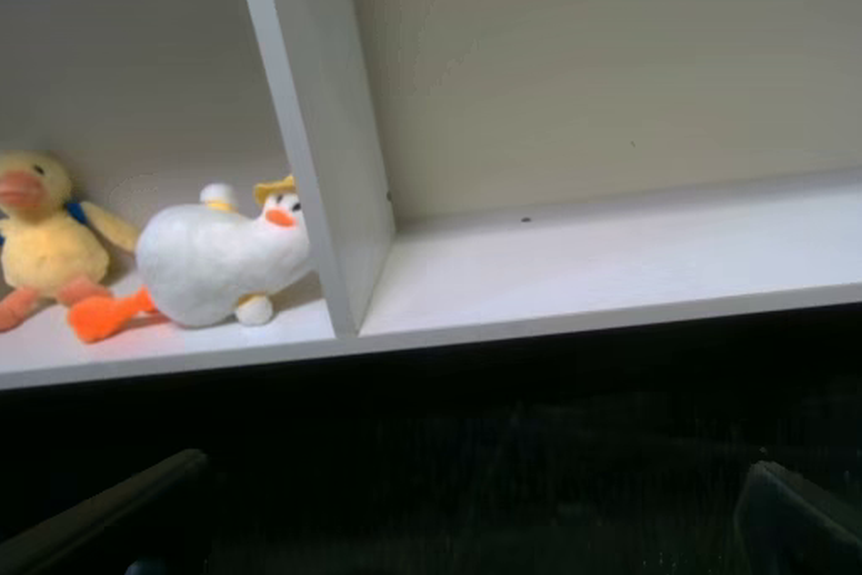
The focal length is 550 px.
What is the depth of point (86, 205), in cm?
41.9
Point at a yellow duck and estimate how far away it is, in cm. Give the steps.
Position in the image: (46, 241)
Edges: (24, 320), (68, 175)
Size in pixels = √((68 - 24)² + (320 - 175)²) = 152 px
Real size ≈ 11.1 cm
Distance = focal length × real size / size in pixels = 550 × 11.1 / 152 = 40.2 cm
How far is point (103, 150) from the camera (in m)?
0.429
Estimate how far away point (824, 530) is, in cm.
7.5
